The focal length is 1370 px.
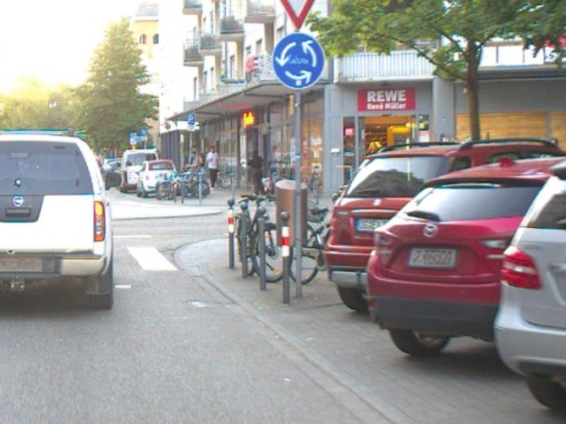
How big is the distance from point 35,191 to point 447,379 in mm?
5068

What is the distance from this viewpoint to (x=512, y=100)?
41.5m

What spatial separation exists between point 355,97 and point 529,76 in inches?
216

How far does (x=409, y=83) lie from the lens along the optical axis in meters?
43.4

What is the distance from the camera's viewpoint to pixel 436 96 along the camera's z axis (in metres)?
42.5

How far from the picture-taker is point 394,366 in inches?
410

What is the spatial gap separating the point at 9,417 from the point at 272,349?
140 inches

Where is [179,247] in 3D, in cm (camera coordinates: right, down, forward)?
(-175, 56, 2316)

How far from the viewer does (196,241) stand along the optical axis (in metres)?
24.0

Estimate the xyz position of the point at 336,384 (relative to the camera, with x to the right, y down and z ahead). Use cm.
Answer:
(36, 113, 957)

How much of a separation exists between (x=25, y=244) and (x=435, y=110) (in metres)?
31.0

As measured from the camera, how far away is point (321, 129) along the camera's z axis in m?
45.1

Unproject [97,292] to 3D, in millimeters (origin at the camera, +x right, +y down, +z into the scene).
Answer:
(-1862, 781, 13713)

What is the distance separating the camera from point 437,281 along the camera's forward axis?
32.5ft

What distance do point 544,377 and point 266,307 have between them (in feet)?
19.4

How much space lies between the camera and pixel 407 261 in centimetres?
1031

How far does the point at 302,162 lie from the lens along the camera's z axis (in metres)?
51.7
